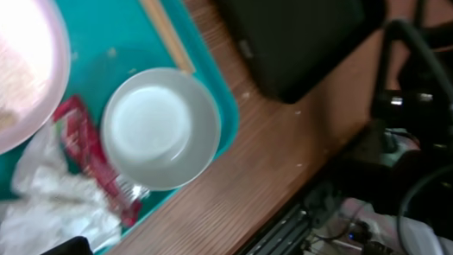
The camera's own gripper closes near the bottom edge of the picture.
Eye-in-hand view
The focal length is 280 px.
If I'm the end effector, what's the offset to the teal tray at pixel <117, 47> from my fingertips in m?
left by 0.112, then up by 0.043, then forward by 0.235
